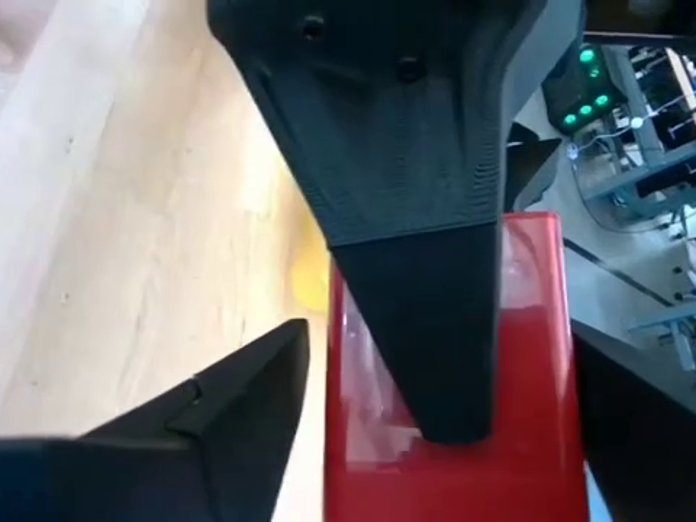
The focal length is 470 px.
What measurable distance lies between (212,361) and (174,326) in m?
0.03

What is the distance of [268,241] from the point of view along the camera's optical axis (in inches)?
14.20

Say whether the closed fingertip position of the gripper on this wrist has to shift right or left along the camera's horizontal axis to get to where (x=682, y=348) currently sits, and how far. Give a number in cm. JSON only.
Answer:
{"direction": "right", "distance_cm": 202.8}

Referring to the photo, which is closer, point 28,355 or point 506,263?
point 506,263

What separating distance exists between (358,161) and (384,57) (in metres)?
0.02

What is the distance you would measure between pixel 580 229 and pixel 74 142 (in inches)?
122.57

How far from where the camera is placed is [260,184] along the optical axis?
0.37 metres

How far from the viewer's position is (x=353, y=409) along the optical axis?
0.09 m

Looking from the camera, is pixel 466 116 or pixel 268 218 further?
pixel 268 218

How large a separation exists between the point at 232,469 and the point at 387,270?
0.04 m

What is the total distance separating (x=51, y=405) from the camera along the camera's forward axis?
24.7cm

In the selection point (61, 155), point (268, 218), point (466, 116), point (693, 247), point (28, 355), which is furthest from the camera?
point (693, 247)

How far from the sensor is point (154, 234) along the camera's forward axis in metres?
0.31

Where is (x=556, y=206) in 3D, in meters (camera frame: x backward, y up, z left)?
(-2.796, 0.335, -1.282)

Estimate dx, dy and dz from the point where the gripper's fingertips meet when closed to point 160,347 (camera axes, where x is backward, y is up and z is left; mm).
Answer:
(-180, -33, 130)

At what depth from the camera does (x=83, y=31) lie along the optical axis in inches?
12.87

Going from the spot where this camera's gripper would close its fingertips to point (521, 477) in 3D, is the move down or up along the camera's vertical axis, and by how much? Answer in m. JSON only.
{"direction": "down", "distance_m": 0.019}

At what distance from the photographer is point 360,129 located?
3.12 inches

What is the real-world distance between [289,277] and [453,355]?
0.952ft

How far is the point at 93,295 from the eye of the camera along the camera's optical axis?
0.903ft

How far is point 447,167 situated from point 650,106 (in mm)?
3571

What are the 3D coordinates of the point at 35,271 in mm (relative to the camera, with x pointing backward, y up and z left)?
(-262, -6, 163)

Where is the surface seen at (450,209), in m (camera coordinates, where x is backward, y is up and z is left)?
(-0.075, 0.008, -0.017)

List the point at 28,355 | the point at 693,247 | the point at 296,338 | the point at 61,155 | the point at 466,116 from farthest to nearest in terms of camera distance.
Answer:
the point at 693,247
the point at 61,155
the point at 28,355
the point at 296,338
the point at 466,116

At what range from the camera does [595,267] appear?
2878 millimetres

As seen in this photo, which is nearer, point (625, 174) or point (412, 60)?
point (412, 60)

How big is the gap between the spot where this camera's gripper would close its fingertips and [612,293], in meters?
3.27
